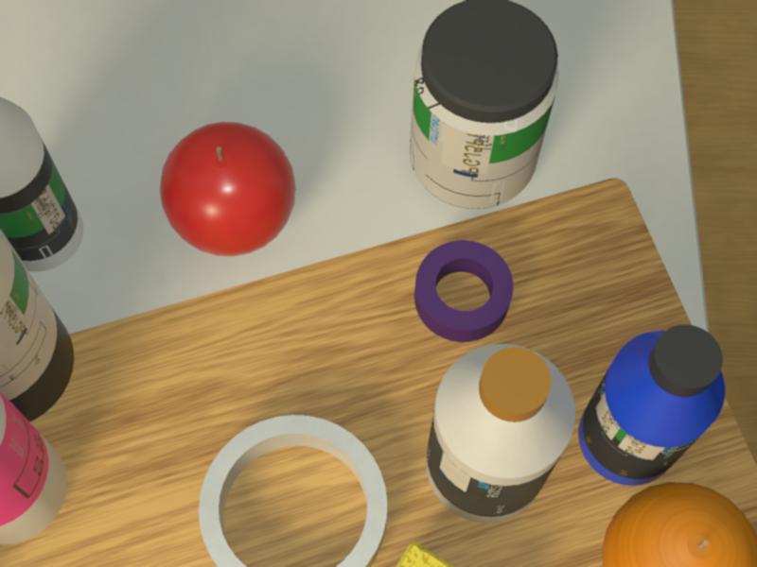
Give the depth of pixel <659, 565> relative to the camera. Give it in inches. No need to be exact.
21
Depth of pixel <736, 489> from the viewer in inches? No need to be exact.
24
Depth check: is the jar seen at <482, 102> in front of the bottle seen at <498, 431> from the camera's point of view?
nope
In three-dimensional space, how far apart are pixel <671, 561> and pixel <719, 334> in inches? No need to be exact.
33
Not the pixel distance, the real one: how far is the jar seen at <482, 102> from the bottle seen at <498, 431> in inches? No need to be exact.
7
